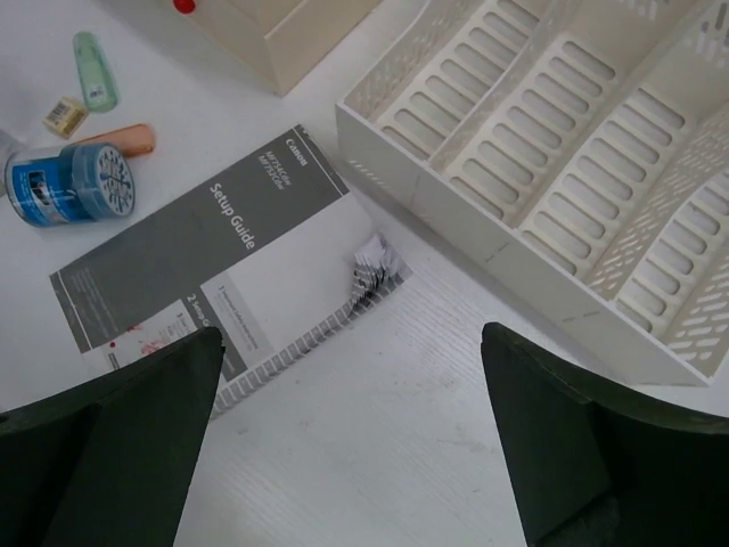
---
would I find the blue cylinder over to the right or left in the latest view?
Left.
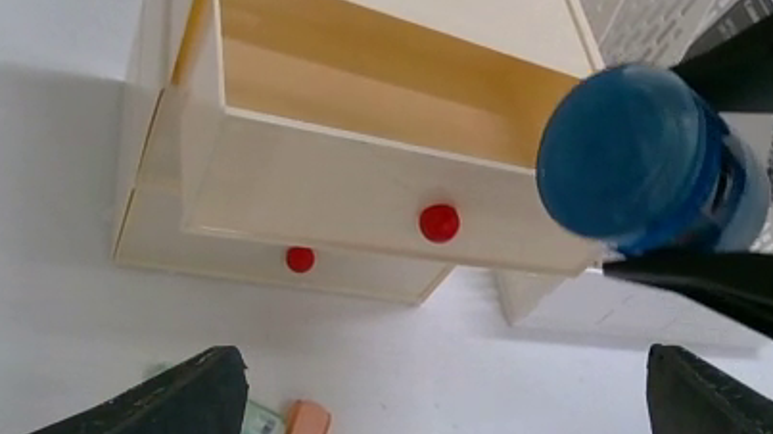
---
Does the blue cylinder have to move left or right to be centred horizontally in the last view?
Left.
